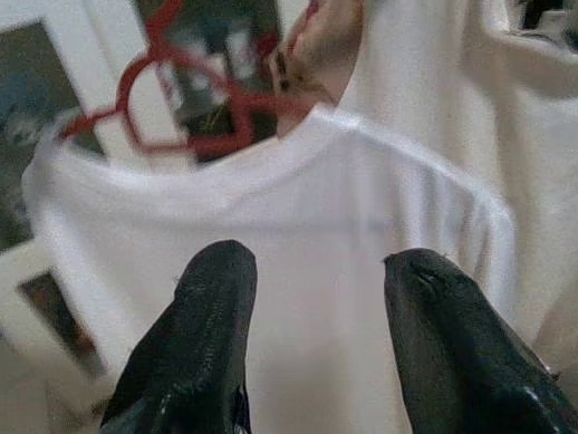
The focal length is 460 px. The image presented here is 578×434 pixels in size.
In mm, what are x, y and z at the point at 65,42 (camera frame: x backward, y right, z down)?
(-617, -306, -238)

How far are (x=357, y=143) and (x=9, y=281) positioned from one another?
71.7 cm

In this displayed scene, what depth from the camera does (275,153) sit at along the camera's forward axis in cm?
25.8

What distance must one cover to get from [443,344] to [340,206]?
0.202 m

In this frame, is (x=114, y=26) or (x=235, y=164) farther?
(x=114, y=26)

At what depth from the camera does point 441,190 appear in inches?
9.72

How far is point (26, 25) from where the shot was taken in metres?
0.586

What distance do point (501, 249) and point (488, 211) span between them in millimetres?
24

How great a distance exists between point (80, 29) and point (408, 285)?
673 mm

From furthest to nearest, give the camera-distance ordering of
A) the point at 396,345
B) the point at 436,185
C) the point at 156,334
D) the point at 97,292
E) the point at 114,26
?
1. the point at 114,26
2. the point at 97,292
3. the point at 436,185
4. the point at 396,345
5. the point at 156,334

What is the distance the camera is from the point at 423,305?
7.8 centimetres

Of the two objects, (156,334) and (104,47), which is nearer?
(156,334)

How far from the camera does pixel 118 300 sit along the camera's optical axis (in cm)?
38.7

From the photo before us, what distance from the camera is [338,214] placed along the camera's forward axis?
0.900 feet

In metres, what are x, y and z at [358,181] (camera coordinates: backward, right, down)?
(-0.257, 0.039, -0.020)

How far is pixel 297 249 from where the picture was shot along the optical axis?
30.0 cm

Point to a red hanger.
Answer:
[182, 89]

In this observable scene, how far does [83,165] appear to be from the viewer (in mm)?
299
